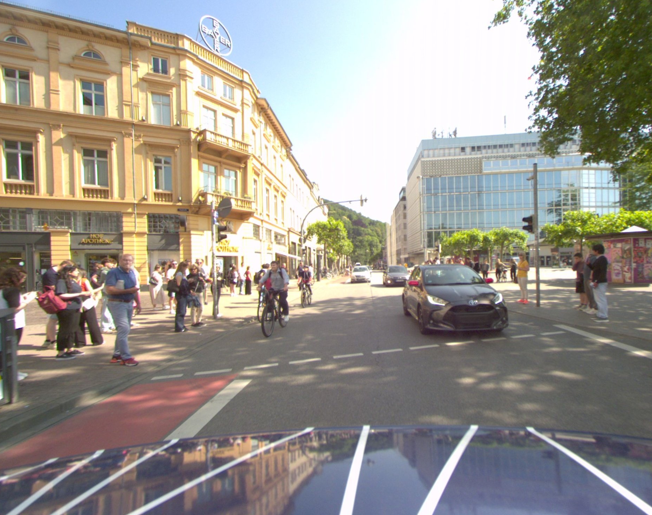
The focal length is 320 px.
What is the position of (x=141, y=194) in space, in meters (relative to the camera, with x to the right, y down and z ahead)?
(-11.36, -3.89, 22.00)

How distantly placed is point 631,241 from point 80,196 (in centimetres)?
3126

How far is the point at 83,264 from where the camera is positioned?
71.2 feet

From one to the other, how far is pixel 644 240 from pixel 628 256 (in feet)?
3.55

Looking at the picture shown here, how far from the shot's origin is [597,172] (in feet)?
209

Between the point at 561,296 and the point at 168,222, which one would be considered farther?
the point at 168,222

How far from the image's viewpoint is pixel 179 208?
23.1 m

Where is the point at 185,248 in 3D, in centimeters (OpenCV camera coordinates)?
(-905, -56, 2252)

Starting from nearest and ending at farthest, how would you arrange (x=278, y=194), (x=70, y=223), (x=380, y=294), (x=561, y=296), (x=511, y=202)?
(x=561, y=296), (x=380, y=294), (x=70, y=223), (x=278, y=194), (x=511, y=202)

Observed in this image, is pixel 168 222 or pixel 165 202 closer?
pixel 165 202

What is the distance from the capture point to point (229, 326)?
9669 millimetres

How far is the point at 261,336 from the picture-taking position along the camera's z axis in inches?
286

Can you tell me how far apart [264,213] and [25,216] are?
14.8 metres

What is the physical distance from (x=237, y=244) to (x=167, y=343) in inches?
699

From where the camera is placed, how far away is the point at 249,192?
25.9 metres

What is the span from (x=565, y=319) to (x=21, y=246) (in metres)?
26.5

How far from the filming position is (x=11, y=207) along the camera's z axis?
2028 cm

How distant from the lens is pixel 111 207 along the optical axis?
70.7 ft

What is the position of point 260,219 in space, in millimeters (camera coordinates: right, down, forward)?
(-5378, -3218, 28620)

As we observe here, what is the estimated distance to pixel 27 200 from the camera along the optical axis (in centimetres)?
2044

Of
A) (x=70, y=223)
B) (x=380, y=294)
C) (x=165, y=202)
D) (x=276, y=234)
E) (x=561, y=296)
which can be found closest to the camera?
(x=561, y=296)

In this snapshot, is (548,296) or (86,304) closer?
(86,304)

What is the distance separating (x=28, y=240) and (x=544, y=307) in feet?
85.9
